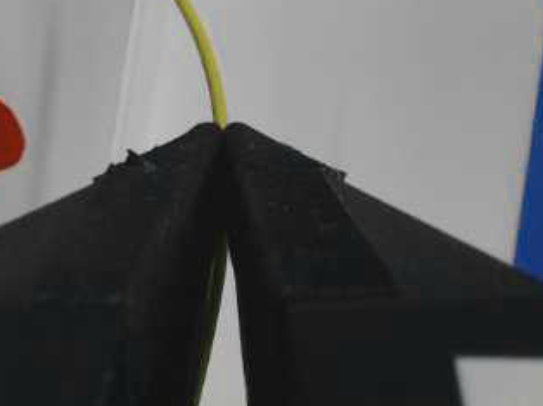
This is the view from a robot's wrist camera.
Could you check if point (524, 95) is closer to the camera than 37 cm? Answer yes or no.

yes

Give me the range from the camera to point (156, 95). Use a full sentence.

Point (156, 95) is at a depth of 23 cm.

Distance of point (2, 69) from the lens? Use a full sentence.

In this image, the depth of point (2, 69) is roughly 21 cm.

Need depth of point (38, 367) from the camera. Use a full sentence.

By my estimate, point (38, 367) is 7 cm from the camera.

